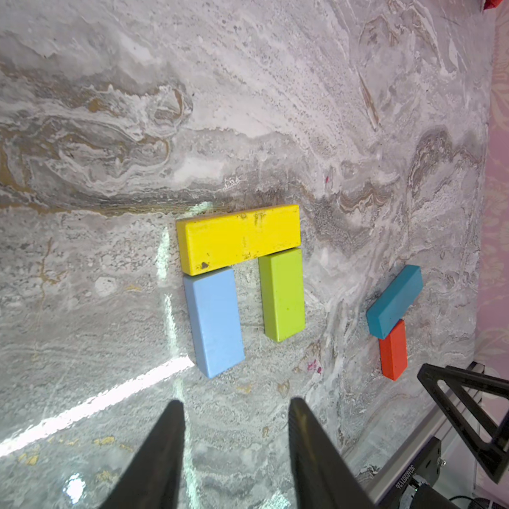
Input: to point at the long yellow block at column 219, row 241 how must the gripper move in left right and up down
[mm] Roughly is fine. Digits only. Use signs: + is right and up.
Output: -11, +16
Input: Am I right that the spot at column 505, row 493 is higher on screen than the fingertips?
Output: No.
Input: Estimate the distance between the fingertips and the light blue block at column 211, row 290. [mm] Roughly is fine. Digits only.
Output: 82
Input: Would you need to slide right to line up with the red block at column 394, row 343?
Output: Yes.
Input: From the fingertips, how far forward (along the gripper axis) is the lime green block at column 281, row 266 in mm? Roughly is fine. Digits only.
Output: 113
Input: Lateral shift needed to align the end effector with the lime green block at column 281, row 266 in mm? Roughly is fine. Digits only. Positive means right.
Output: +31
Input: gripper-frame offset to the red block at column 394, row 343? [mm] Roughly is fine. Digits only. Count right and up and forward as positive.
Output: +171, -137, +172
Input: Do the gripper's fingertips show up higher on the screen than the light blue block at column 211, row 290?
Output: No.
